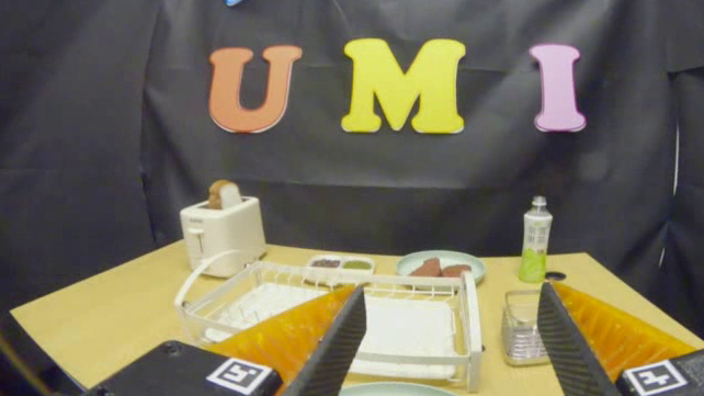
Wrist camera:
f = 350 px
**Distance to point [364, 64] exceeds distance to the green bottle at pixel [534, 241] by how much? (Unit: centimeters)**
around 29.6 cm

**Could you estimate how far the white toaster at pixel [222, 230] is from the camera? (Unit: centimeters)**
around 72.8 cm

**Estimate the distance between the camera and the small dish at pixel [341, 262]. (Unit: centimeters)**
around 89.0 cm

